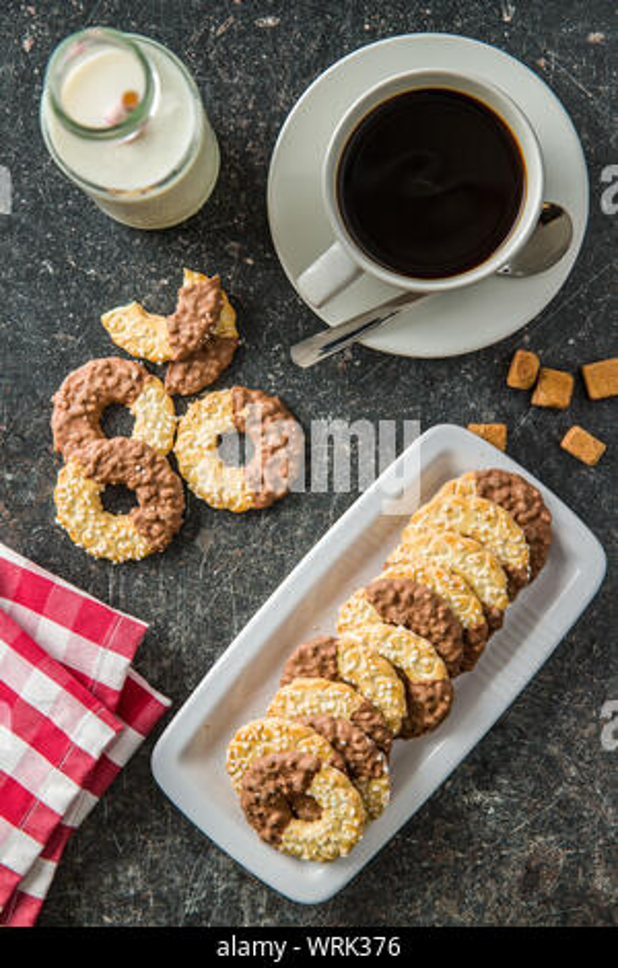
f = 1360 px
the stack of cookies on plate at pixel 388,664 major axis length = 20.1 centimetres
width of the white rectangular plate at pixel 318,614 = 11.9 centimetres
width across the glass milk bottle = 6.8 centimetres
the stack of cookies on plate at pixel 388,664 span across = 6.3 centimetres
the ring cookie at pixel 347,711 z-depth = 61.2 centimetres
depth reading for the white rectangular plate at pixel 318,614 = 65.6 centimetres
